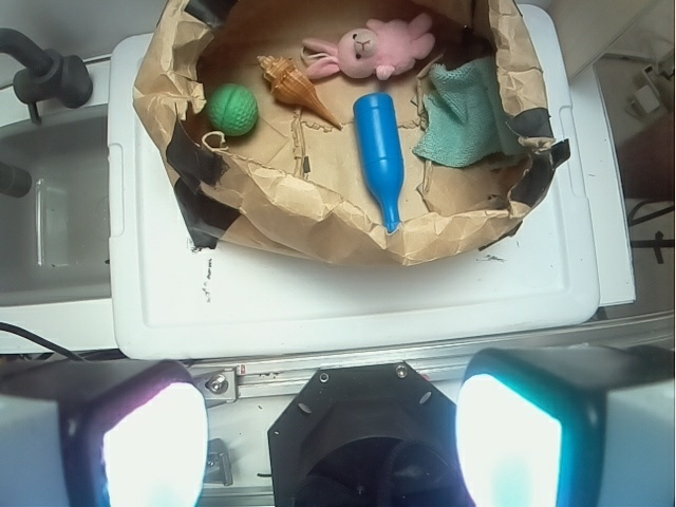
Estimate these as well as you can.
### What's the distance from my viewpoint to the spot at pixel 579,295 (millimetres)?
277 mm

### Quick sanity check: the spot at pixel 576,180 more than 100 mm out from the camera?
yep

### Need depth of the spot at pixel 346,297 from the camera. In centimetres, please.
28.5 cm

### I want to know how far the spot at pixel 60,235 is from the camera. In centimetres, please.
31.8 cm

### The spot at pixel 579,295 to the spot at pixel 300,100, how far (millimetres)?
283 mm

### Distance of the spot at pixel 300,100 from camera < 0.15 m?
nope

